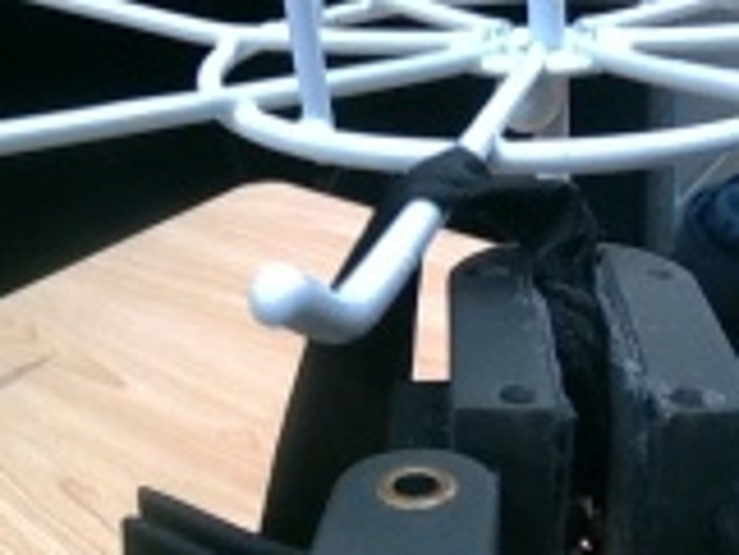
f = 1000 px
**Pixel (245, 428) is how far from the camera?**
16.4 in.

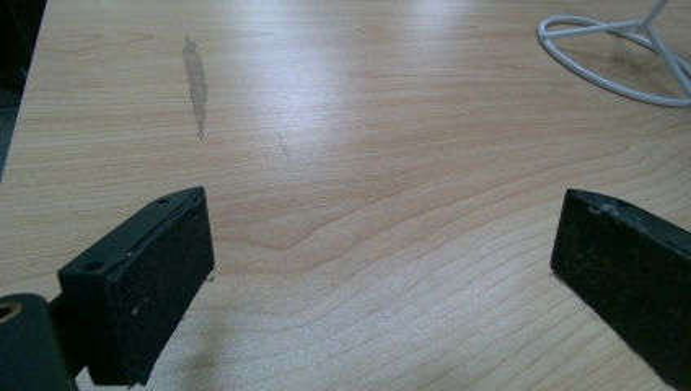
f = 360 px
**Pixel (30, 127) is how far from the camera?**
5.7 in.

